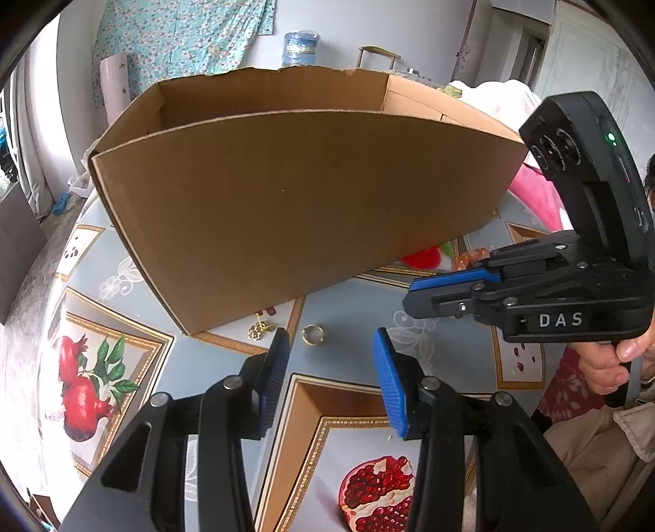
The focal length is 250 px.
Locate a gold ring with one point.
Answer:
[313, 334]

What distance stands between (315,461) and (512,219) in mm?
334

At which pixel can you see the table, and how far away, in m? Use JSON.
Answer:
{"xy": [360, 303], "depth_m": 0.158}

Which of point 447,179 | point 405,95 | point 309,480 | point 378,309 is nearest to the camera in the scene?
point 309,480

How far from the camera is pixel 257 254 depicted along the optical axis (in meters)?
0.11

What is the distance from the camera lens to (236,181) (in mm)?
74

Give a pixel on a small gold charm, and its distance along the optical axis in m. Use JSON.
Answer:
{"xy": [259, 330], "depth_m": 0.138}

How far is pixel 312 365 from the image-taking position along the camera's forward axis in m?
0.13

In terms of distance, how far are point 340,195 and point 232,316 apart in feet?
0.28

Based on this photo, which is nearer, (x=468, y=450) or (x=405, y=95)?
(x=468, y=450)

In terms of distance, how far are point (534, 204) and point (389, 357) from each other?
382mm

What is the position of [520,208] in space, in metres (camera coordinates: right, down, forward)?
(0.278, -0.096, 0.275)

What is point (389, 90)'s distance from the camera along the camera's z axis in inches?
10.51

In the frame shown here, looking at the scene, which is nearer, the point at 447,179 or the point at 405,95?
the point at 447,179

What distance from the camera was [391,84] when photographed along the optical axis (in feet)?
0.85

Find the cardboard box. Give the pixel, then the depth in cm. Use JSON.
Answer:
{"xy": [303, 205], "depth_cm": 9.7}

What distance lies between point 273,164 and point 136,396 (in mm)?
139

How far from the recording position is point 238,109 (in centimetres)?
21.8

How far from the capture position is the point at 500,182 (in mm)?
169

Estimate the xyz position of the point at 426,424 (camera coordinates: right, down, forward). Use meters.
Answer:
(0.030, 0.045, 0.062)

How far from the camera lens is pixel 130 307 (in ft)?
0.43
